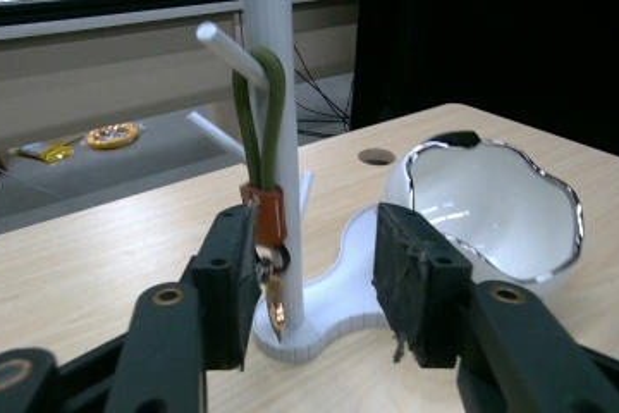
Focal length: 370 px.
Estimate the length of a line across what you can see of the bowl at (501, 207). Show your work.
Real size ≈ 12.1 cm
Edges: (421, 144), (568, 274)
Size in the image = √((568 - 421)² + (274 - 144)²) = 196 px
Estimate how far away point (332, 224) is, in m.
0.386
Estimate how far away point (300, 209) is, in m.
0.214
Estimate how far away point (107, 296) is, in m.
0.313
